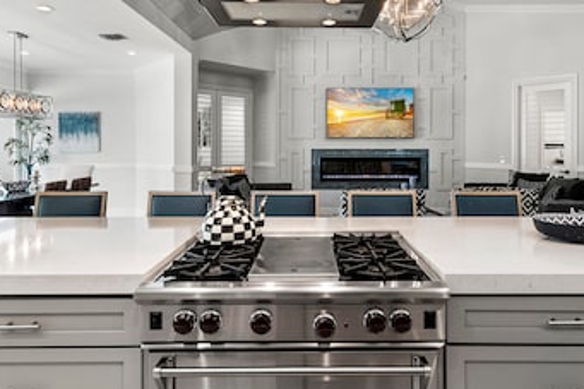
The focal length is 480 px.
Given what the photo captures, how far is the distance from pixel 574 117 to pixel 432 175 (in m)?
2.06

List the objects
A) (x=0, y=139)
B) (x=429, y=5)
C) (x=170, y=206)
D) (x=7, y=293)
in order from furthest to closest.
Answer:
(x=0, y=139), (x=429, y=5), (x=170, y=206), (x=7, y=293)

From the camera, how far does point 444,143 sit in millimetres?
7507

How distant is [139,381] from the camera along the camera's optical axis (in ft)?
4.54

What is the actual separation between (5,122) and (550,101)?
8129 millimetres

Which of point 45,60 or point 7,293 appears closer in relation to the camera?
point 7,293

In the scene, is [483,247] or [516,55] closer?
[483,247]

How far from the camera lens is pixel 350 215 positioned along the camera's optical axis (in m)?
2.63

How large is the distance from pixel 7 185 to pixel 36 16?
2208 mm

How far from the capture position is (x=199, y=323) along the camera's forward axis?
1.32 metres

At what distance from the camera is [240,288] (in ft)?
4.36

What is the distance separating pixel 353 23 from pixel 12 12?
364 centimetres

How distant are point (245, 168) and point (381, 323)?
21.2 feet

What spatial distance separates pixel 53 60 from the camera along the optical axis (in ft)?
21.8

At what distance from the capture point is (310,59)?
749cm

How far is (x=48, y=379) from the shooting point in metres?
1.38

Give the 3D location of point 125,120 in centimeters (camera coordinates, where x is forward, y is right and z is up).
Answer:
(764, -269, 120)

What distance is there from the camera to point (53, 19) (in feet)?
14.1

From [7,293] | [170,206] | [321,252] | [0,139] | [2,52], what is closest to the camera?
[7,293]

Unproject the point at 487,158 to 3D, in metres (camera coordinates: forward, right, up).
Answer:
(7.29, 2.89, 0.56)

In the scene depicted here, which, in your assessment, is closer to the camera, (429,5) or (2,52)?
(429,5)

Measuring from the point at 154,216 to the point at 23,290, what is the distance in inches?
47.5

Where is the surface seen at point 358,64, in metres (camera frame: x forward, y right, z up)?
(7.47, 1.04, 2.06)
